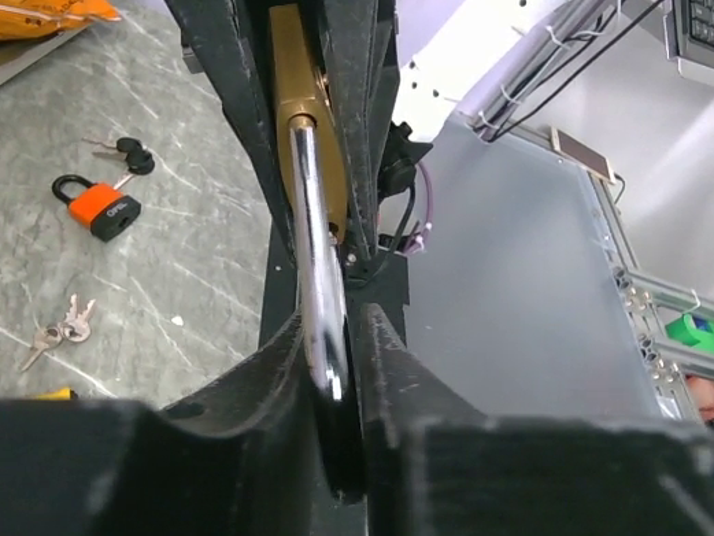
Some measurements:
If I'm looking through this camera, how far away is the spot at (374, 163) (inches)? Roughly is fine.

7 inches

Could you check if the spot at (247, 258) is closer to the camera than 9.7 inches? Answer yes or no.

no

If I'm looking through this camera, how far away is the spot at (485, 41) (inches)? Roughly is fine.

17 inches

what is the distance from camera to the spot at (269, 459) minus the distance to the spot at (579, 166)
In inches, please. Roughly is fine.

-35 inches

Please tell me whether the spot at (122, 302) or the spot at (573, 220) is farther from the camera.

the spot at (573, 220)

